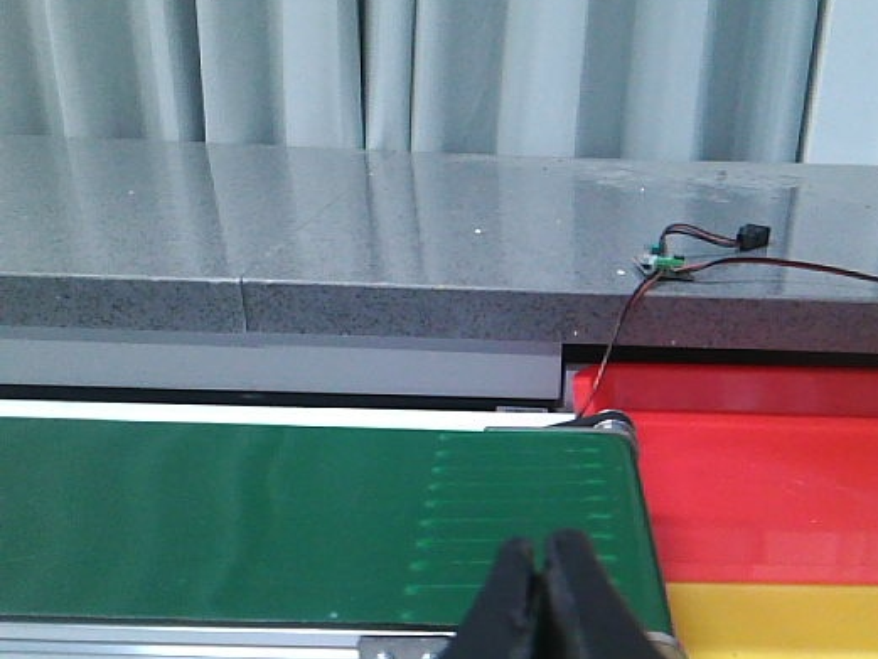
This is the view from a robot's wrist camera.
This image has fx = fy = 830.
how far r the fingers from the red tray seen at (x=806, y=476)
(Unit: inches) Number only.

17.4

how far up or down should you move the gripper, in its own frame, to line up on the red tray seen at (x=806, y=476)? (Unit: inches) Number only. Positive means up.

-6.8

